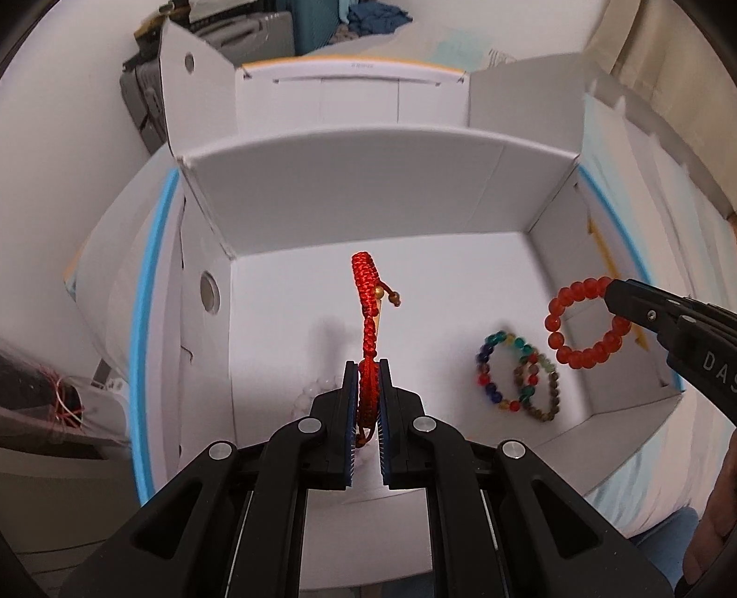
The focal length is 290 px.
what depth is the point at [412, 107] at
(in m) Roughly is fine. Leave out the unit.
0.35
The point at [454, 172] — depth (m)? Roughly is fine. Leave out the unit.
0.21
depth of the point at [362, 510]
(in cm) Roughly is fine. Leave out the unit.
17
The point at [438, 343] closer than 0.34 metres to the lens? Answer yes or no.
Yes
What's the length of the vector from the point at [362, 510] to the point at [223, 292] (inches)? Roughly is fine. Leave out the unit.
8
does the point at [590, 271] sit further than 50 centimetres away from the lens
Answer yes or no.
No
